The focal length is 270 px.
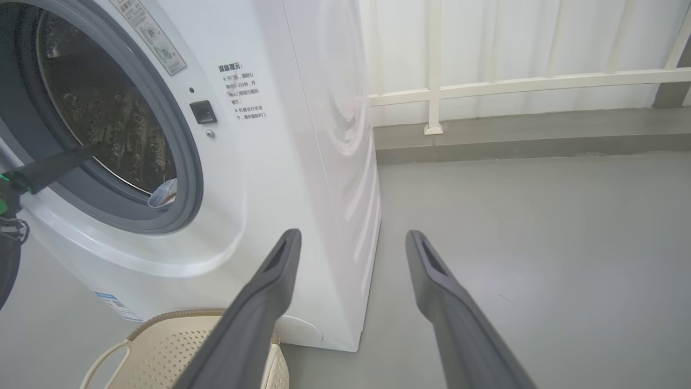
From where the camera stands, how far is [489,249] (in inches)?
26.10

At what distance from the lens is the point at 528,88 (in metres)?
0.96

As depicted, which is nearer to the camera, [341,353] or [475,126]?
[341,353]

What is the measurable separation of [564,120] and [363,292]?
1076 mm

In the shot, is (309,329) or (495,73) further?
(495,73)

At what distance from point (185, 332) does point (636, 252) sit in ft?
3.22

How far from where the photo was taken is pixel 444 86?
1048 mm

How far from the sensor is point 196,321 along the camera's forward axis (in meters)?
0.49

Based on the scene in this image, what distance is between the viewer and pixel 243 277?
404 millimetres

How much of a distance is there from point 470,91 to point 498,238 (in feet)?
2.08

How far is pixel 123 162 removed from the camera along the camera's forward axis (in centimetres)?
49.9

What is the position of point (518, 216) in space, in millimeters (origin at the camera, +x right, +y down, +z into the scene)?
(488, 1, 736)

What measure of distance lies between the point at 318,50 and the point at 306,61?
4.4 centimetres

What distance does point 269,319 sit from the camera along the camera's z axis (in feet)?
0.25

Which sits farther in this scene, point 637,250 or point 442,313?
point 637,250

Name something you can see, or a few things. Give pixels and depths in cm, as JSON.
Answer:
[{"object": "washing machine", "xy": [313, 178], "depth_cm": 29.3}, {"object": "Chinese notice", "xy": [243, 91], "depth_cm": 22.7}]

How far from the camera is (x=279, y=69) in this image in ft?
0.73

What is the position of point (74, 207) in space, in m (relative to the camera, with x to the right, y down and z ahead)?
(-0.448, -0.014, 0.423)
